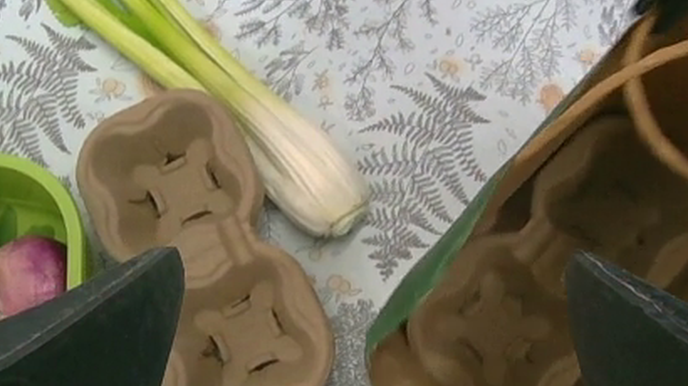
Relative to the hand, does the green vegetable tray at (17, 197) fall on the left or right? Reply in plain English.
To grasp the green vegetable tray at (17, 197), the jaws have to slide left.

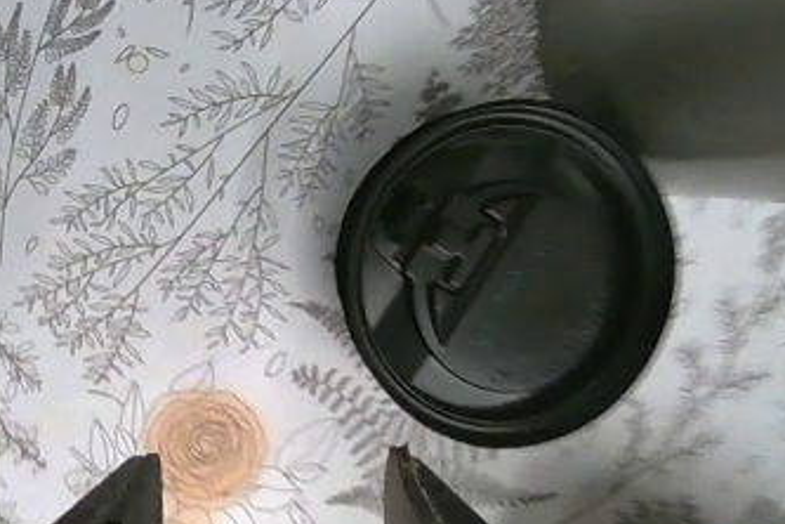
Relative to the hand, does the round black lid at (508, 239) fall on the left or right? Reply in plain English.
To grasp the round black lid at (508, 239), the jaws have to slide right.

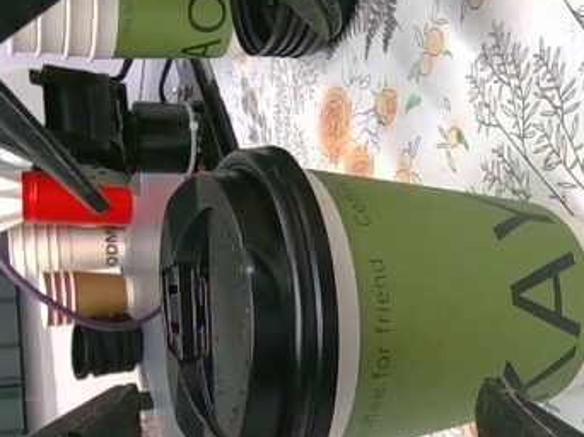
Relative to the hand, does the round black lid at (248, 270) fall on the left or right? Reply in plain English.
To grasp the round black lid at (248, 270), the jaws have to slide left.

